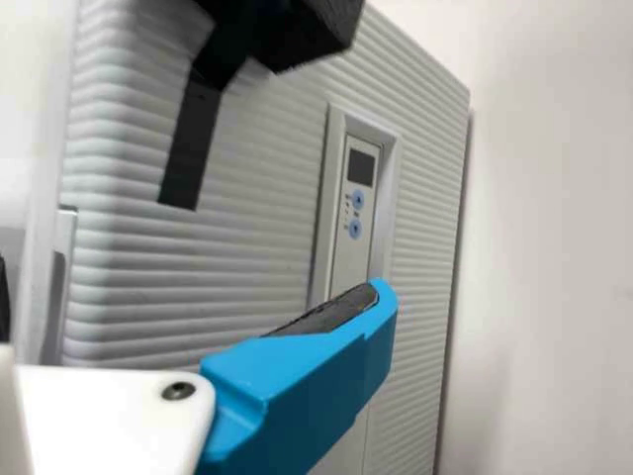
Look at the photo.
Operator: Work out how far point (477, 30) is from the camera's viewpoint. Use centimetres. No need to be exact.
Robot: 29 centimetres
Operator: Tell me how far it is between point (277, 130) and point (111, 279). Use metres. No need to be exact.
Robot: 0.08 metres
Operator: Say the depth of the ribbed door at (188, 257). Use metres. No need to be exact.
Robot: 0.15 metres
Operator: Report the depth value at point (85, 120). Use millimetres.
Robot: 139 millimetres
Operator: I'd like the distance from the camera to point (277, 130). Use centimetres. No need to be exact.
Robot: 17 centimetres
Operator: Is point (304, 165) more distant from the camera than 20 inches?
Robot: no
